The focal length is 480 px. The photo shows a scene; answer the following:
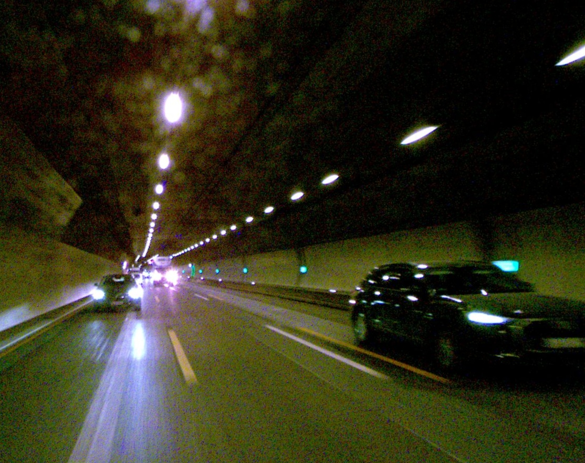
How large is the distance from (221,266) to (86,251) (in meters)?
44.6

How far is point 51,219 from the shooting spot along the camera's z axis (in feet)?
55.0

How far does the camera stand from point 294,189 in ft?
74.0

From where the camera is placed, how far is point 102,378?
6866mm

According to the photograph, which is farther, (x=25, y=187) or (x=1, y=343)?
(x=25, y=187)

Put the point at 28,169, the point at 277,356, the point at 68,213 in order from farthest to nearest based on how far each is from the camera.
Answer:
the point at 68,213 > the point at 28,169 > the point at 277,356

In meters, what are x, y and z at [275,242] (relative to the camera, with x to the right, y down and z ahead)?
(-1.79, 0.98, 42.62)

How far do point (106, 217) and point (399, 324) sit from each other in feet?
76.0

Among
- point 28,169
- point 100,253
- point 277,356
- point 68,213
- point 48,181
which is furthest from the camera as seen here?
point 100,253

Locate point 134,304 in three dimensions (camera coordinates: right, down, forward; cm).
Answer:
(-602, 273, 1730)

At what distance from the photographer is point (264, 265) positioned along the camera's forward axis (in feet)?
158

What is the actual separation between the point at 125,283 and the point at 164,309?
9.38ft

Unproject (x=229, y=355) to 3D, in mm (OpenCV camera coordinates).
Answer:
(-1216, 2333, 8943)

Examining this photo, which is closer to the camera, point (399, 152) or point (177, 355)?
point (177, 355)

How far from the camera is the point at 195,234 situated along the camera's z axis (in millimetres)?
50485

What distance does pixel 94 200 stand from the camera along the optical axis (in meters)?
20.7

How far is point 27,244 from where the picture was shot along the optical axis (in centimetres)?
1443

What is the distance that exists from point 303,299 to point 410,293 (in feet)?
39.9

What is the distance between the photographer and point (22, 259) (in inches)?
547

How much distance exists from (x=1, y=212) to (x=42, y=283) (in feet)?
20.0

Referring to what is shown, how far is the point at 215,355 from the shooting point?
8966mm

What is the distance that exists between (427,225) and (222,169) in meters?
8.97

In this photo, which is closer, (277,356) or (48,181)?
(277,356)
